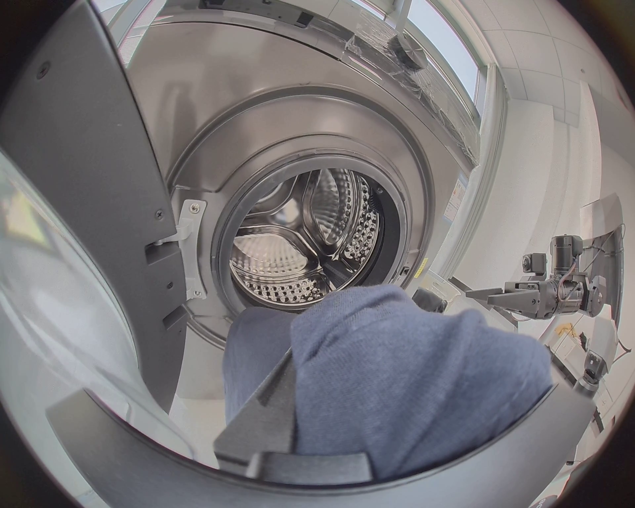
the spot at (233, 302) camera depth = 22.4 cm
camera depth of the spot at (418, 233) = 30.8 cm
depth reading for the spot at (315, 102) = 14.4 cm
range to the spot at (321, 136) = 16.7 cm
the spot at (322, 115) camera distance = 15.5 cm
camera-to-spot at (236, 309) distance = 23.0 cm
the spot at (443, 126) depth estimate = 19.8 cm
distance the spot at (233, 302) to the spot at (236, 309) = 1.5 cm
